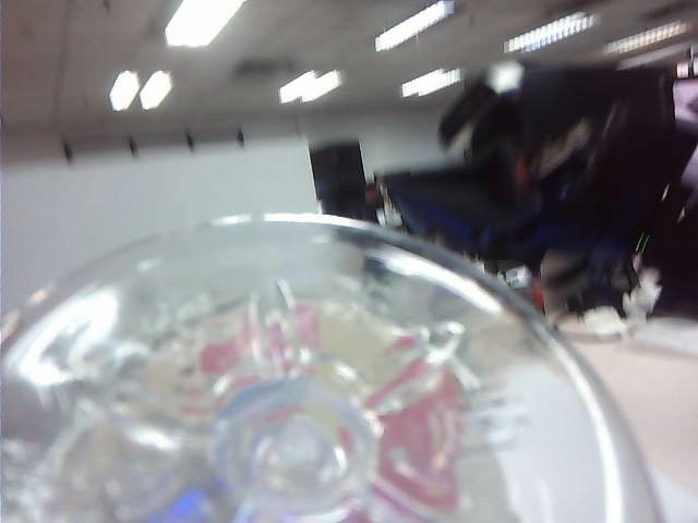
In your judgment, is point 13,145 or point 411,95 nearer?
point 13,145

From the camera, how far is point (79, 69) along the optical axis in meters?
4.208

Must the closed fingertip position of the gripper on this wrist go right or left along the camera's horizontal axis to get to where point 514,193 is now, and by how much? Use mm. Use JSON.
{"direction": "right", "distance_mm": 107}

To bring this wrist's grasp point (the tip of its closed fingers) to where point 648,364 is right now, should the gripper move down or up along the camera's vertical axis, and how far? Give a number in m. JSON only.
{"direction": "down", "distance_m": 0.119}

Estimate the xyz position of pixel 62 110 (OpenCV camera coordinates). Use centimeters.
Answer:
(-294.1, -151.6, 494.7)

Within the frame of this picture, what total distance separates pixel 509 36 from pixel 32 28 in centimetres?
434.2

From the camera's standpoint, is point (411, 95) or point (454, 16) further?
point (411, 95)

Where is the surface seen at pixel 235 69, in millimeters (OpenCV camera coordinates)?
(-1194, -1878, 4814)

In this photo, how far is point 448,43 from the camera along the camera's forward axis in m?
5.116

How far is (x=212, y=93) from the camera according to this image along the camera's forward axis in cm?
524.5

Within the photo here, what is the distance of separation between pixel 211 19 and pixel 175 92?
1.417m

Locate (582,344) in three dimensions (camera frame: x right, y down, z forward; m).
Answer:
(0.400, 0.146, 0.885)

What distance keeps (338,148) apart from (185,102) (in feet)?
5.863

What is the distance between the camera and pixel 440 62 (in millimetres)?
5585

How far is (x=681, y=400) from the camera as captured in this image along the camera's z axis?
64.3 cm

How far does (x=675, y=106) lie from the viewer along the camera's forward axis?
117.8 cm

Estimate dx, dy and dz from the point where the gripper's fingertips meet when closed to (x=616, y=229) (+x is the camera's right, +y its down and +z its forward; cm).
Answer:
(18.9, -6.1, 25.2)

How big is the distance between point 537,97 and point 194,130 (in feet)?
16.624

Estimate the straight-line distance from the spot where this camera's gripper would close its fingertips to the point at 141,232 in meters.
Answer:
0.803

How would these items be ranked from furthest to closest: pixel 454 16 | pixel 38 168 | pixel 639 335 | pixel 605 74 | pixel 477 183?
1. pixel 454 16
2. pixel 605 74
3. pixel 639 335
4. pixel 38 168
5. pixel 477 183

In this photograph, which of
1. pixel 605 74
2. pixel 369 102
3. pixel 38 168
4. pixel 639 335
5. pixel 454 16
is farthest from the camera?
pixel 369 102

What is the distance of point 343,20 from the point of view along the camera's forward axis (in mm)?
4277

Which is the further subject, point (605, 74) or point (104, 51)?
point (104, 51)

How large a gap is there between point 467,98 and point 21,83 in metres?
5.044

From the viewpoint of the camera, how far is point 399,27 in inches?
181.80

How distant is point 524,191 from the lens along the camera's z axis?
1.021 feet

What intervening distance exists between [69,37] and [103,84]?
906mm
